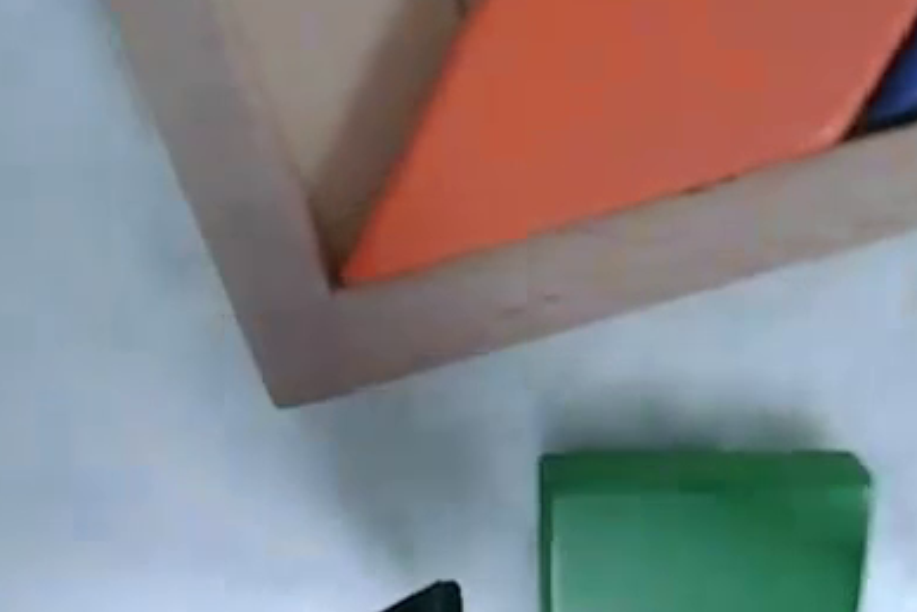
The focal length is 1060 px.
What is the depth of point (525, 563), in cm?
12.2
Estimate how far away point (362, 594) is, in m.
0.123
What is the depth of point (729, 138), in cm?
9.9
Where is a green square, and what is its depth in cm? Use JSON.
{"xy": [703, 573], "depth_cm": 11.0}
